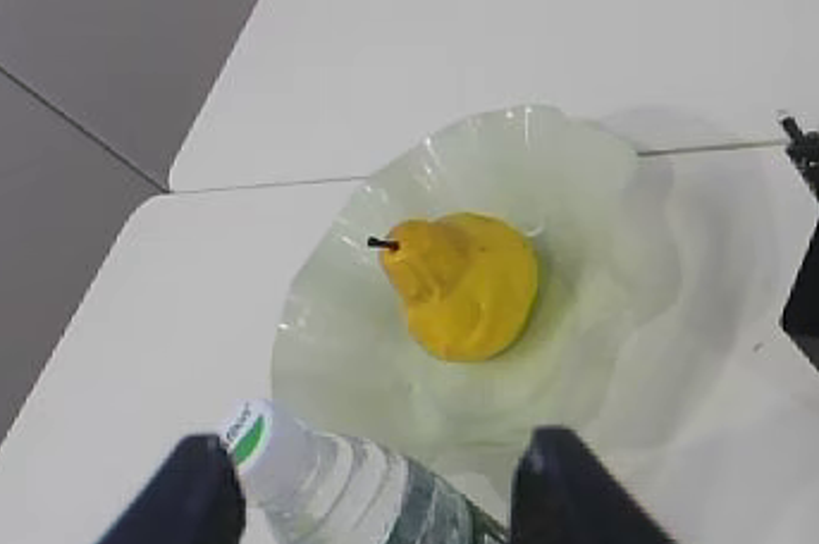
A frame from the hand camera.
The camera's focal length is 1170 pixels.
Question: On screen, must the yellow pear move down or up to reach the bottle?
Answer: down

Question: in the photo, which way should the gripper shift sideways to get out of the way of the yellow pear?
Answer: left

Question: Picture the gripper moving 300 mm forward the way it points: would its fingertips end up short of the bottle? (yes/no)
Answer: no

